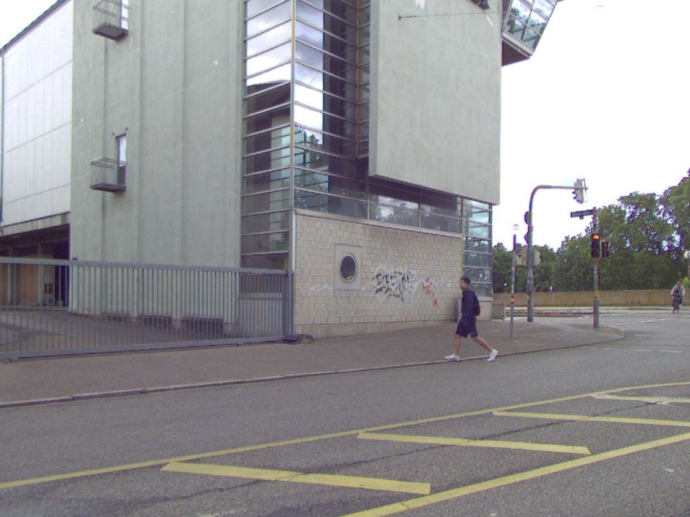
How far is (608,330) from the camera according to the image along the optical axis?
1924cm

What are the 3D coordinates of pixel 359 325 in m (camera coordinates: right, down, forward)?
(0.46, 2.13, 19.82)

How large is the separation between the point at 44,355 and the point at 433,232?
15.3 metres

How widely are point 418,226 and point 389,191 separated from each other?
1.86 metres

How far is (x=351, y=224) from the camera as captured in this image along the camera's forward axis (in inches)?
775

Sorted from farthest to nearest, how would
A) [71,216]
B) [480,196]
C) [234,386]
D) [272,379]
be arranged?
[71,216] > [480,196] > [272,379] > [234,386]

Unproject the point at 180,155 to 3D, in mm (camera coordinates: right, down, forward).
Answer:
(-5803, -3495, 21013)

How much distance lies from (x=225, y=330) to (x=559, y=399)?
9455 millimetres

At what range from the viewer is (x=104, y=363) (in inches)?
429

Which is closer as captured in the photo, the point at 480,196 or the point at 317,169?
the point at 317,169

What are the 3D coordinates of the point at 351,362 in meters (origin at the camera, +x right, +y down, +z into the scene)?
(0.11, 2.02, 12.14)

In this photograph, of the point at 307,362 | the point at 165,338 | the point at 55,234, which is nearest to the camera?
the point at 307,362

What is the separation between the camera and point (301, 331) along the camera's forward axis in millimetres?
16790

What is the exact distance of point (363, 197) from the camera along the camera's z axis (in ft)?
66.1

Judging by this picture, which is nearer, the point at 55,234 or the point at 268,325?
the point at 268,325

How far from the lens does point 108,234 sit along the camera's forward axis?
24.5 m

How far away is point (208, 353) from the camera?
12.8m

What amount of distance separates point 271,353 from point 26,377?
5.31 m

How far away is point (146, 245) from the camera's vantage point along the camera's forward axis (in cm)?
2250

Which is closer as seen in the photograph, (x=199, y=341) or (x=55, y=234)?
(x=199, y=341)

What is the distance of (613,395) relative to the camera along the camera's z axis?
8.23 m

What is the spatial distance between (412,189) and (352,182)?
3.11 metres

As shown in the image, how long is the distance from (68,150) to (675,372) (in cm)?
2535
